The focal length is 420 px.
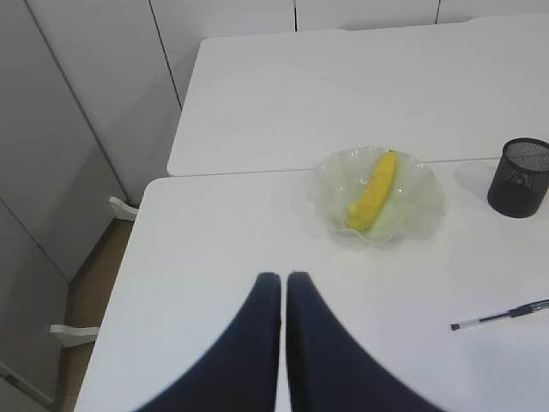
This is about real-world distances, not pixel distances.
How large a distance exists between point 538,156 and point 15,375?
1.30 metres

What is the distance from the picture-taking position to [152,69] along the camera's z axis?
4.361ft

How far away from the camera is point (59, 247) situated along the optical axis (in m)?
1.40

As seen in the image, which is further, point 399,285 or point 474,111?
point 474,111

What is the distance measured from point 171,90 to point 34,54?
39.0cm

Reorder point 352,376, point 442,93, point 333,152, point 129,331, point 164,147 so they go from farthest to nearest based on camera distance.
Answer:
point 164,147 > point 442,93 > point 333,152 > point 129,331 > point 352,376

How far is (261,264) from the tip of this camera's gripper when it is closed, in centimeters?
55.5

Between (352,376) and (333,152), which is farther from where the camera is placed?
(333,152)

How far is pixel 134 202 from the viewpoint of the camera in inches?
70.42

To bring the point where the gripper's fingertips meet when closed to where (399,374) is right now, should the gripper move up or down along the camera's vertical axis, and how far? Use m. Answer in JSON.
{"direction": "down", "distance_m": 0.198}

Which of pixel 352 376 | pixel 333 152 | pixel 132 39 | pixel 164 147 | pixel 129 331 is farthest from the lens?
pixel 164 147

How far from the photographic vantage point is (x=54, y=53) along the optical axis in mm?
1296

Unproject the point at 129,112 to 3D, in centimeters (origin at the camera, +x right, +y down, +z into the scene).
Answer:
(-49.6, -27.5, 144.8)

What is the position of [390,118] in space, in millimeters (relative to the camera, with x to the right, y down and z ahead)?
(249, -160, 910)

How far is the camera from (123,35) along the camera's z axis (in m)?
1.25

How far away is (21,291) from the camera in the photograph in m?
1.21

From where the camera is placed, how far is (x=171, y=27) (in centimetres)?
123.1

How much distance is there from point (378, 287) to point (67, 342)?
114.4 cm

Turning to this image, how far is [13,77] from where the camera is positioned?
1155mm

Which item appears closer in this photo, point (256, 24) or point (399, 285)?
point (399, 285)

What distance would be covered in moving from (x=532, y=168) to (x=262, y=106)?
0.56 metres

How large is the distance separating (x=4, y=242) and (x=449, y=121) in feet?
3.83

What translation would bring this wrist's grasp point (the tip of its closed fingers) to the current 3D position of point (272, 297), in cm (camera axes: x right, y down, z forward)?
(-0.3, -0.7, -2.0)

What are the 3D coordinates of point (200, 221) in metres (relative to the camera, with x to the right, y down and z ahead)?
(-0.132, 0.050, 0.745)

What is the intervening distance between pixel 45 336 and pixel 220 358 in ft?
4.71

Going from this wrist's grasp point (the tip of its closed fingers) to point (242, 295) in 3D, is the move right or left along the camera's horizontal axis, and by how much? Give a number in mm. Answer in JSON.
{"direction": "left", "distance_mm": 51}

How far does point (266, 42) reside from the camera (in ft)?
3.95
